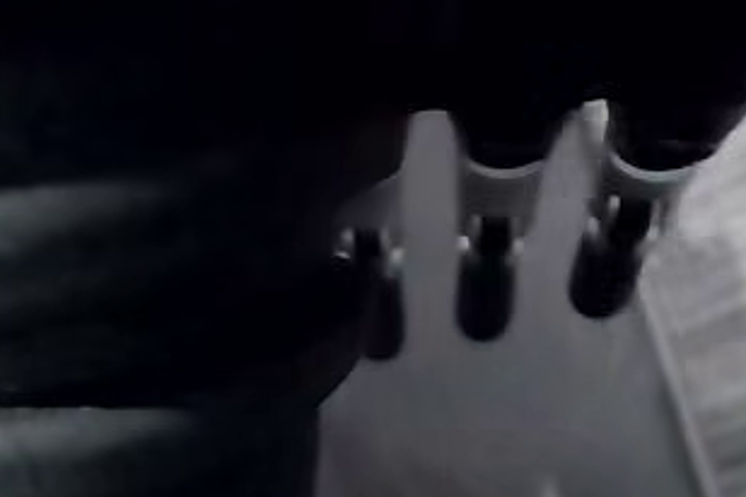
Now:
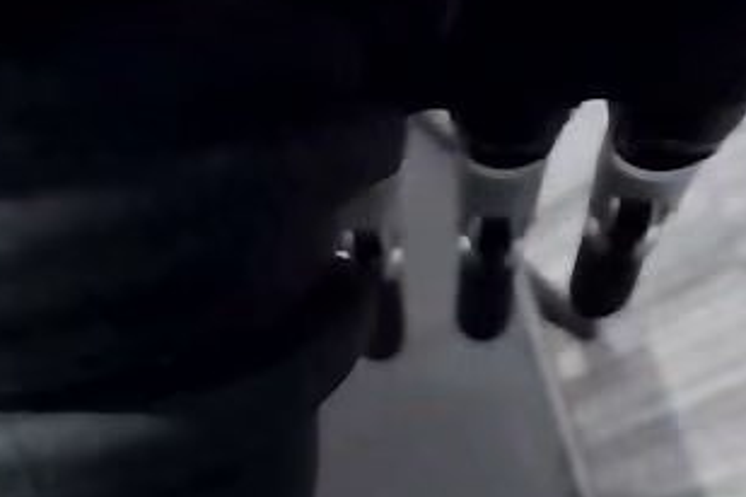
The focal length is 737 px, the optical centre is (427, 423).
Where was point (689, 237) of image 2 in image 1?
out of view
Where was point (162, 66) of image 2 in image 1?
on the gripper
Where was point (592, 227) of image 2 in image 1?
on the gripper
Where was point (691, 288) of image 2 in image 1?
out of view
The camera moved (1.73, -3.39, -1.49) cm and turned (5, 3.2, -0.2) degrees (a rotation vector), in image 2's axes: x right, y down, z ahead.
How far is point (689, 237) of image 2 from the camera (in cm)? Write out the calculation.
In image 1: out of view, so can't triangulate
Depth by eye ≈ 66.7 cm
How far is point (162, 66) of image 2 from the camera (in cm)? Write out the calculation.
In image 1: it moves with the camera, so can't triangulate
Depth by eye ≈ 4.5 cm
